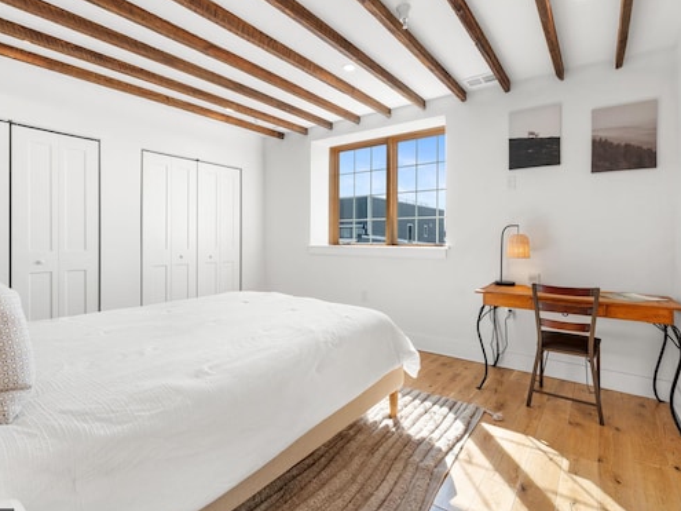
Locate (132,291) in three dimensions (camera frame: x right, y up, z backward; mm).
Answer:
(-2005, -341, -3690)

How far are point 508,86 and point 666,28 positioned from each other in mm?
1026

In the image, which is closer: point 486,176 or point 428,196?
point 486,176

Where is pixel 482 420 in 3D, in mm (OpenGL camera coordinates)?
(885, -1020, -2258)

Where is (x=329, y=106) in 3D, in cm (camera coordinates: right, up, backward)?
(-10, 144, -351)

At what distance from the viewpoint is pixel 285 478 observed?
5.68ft

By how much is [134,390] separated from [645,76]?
11.6 ft

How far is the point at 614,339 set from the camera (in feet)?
8.75

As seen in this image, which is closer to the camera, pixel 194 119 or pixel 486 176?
pixel 486 176

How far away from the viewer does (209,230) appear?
4.33 metres

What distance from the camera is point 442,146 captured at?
146 inches

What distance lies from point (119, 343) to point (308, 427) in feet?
2.96

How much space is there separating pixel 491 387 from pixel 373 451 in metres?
1.27

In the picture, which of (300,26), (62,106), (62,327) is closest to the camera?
(62,327)

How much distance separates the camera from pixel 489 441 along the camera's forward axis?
203cm

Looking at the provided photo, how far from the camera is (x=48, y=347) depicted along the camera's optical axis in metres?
1.60

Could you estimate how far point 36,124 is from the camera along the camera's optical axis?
3.05m

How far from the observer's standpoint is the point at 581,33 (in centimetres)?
227

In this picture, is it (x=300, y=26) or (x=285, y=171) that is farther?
(x=285, y=171)

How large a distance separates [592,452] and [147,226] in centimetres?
400

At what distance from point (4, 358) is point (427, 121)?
3.48 metres

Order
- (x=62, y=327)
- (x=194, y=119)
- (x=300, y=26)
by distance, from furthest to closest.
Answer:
(x=194, y=119)
(x=300, y=26)
(x=62, y=327)

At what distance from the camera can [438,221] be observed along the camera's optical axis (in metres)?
3.72
